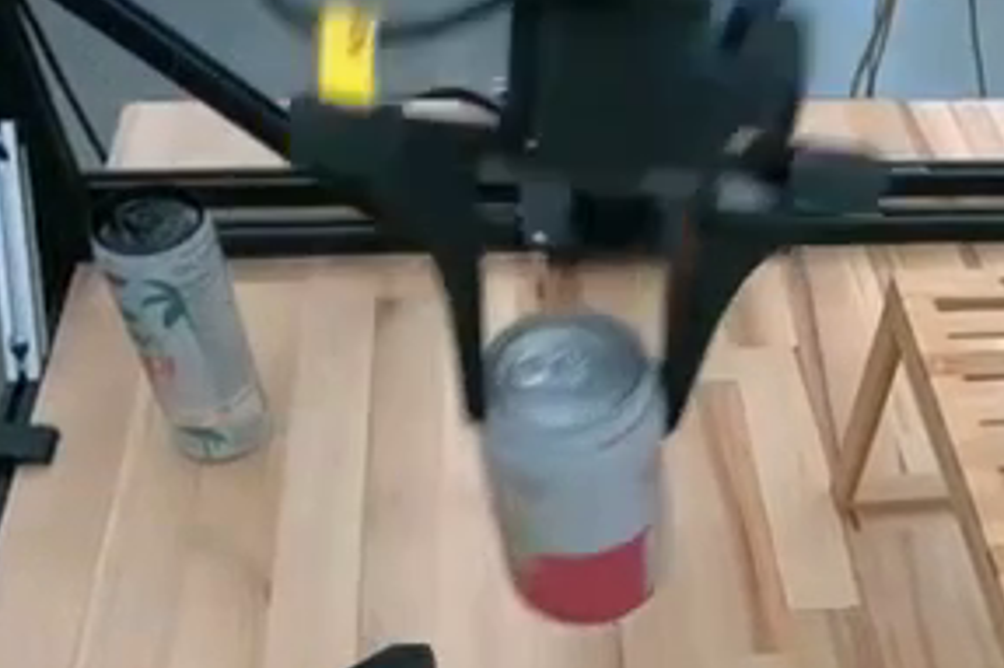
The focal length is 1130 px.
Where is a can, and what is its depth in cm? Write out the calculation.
Position in the image: (571, 480)
Edges: (484, 466), (662, 466)
Apparent size = 662 - 484 = 178 px
Actual size ≈ 6.1 cm
Distance from the camera = focal length · actual size / apparent size = 1130 · 6.1 / 178 = 38.7 cm
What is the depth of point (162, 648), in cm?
58.0
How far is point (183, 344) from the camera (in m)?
0.583
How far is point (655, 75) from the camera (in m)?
0.299
